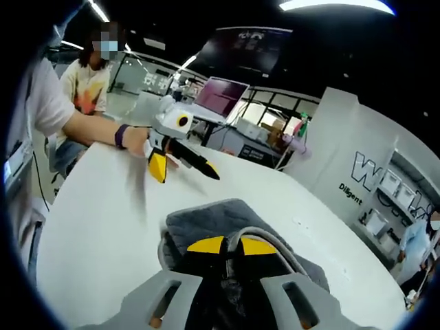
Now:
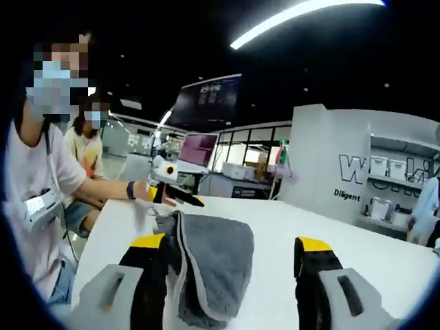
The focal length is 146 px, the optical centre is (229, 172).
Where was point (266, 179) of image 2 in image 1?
[278, 147]
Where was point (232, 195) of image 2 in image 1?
[240, 153]
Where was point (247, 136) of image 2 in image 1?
[269, 98]
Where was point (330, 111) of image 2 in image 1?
[361, 107]
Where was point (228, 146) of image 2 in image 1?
[247, 102]
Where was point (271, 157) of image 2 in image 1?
[288, 126]
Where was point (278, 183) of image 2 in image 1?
[289, 154]
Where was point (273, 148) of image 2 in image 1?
[293, 118]
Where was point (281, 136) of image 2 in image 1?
[304, 110]
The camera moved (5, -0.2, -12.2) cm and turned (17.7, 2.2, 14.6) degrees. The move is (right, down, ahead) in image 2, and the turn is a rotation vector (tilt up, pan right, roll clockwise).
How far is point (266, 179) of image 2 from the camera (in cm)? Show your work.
Same point in image 1: (278, 147)
Lens distortion: small
Corrected for the turn = (278, 147) rotated by (-17.7, -2.2, -14.6) degrees = (269, 181)
Shift in x = 269 - 266 = 3 px, too small to triangulate
Estimated depth ≈ 295.2 cm
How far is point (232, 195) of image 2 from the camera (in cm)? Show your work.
Same point in image 1: (240, 153)
Lens distortion: small
Corrected for the turn = (240, 153) rotated by (-17.7, -2.2, -14.6) degrees = (235, 197)
Shift in x = 235 - 232 = 3 px, too small to triangulate
Estimated depth ≈ 242.6 cm
